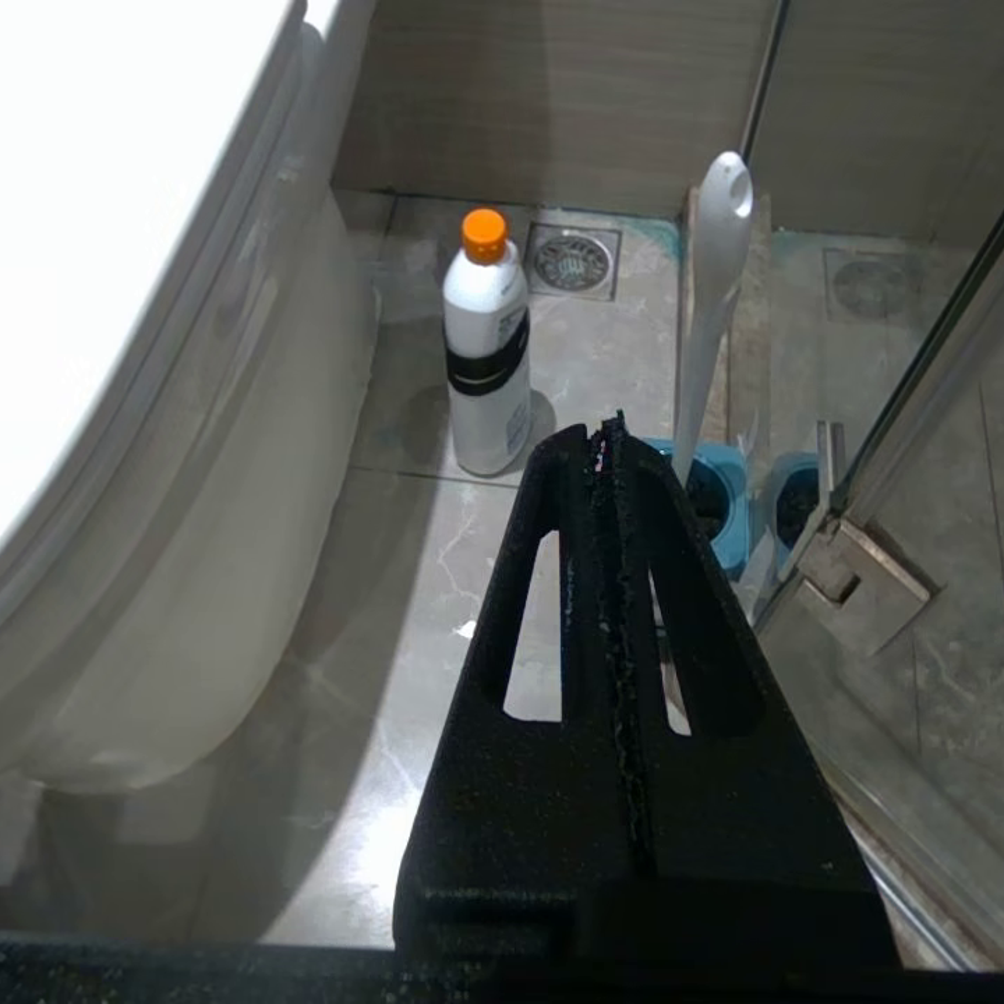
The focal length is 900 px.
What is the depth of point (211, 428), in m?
0.442
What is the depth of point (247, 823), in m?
0.689
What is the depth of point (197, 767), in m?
0.709
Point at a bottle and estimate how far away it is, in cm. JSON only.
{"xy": [487, 283], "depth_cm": 64.1}
